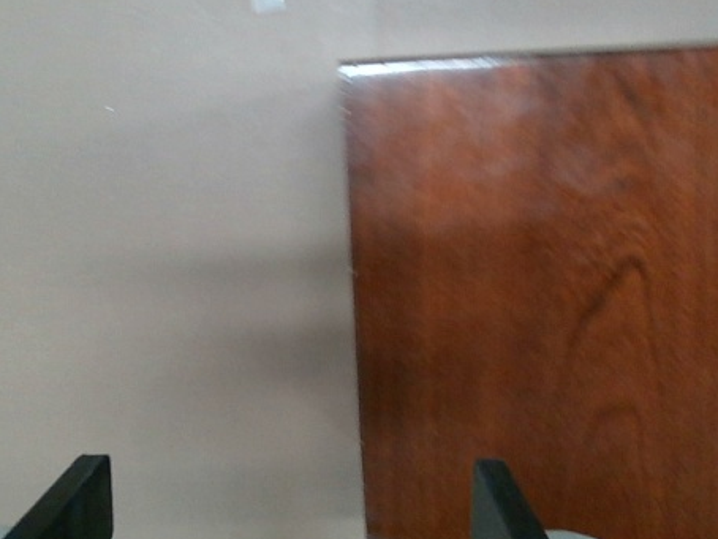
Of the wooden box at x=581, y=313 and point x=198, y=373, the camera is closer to the wooden box at x=581, y=313.
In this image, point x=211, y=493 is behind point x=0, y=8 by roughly 12.3 centimetres.
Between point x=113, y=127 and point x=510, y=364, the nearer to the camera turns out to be point x=510, y=364.
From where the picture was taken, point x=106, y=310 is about 55.4 centimetres away.
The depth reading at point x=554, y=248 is 34.0 centimetres.
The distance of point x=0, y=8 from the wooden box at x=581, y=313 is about 50.4 centimetres.
